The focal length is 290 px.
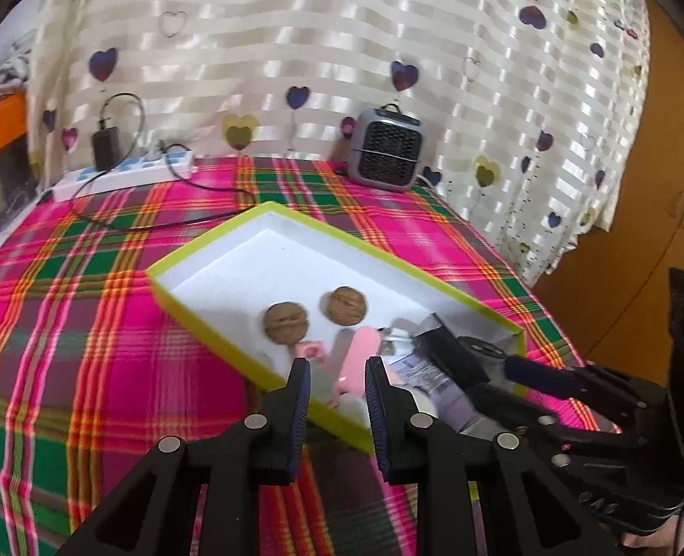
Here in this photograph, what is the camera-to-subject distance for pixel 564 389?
0.431ft

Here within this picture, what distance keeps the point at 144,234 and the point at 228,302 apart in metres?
0.150

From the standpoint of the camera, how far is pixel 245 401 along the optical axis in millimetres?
159

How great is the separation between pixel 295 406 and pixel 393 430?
0.032 meters

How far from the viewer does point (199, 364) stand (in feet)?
0.557

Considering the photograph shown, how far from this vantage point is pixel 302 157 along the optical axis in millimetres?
517

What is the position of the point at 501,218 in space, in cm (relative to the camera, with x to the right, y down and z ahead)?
(41.0, -15.7, 64.9)

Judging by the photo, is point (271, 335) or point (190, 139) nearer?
point (271, 335)

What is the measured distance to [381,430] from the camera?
0.076m

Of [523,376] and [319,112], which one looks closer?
[523,376]

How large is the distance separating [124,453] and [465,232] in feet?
1.587

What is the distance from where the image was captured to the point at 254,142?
0.465 meters

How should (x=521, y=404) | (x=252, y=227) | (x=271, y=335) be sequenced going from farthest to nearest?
(x=252, y=227) > (x=271, y=335) > (x=521, y=404)

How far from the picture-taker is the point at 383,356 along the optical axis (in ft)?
0.664

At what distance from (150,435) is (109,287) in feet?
0.480

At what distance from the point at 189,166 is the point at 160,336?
305 mm

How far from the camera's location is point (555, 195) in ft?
2.076

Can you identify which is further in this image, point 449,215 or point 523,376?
point 449,215

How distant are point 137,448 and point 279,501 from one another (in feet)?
0.294

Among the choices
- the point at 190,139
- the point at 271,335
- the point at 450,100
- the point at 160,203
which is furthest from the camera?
the point at 450,100

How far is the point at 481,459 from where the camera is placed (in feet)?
0.200

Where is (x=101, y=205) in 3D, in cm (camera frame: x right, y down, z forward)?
(-33.8, -10.9, 29.0)

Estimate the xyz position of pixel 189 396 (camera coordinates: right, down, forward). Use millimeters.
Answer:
(-96, 73, 151)
